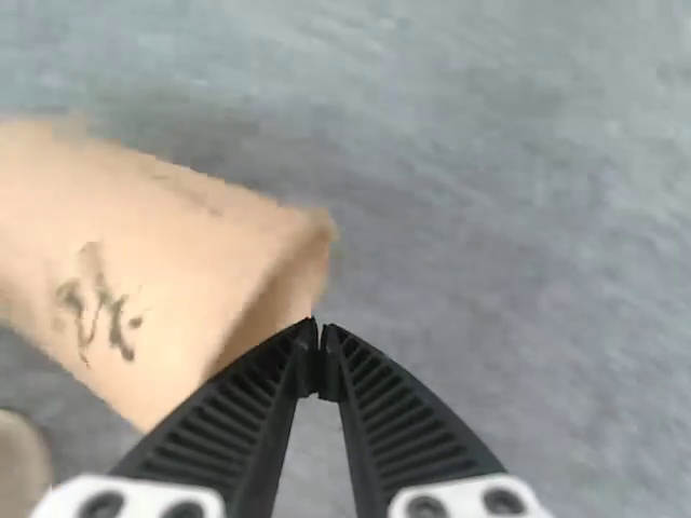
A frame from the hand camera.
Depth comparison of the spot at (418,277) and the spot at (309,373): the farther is the spot at (418,277).
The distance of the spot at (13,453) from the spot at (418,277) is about 15.0 centimeters.
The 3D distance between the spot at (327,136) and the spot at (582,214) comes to 9.5 centimeters.
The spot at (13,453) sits 16.3 centimeters from the camera.
